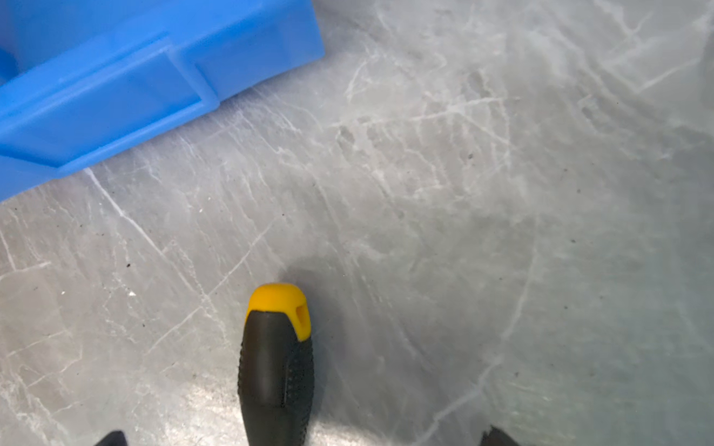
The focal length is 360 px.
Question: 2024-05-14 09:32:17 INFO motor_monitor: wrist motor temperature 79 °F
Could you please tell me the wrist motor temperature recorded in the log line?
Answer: It was 79 °F.

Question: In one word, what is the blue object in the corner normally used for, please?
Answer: Storage

Question: So how far away from us is the screwdriver @ (x=275, y=405) in this picture?
Answer: 113 millimeters

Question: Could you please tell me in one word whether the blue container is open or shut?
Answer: Open

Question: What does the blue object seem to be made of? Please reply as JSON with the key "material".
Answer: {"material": "plastic"}

Question: Estimate how far from the lens the bin @ (x=135, y=69) is.
Answer: 102 millimeters

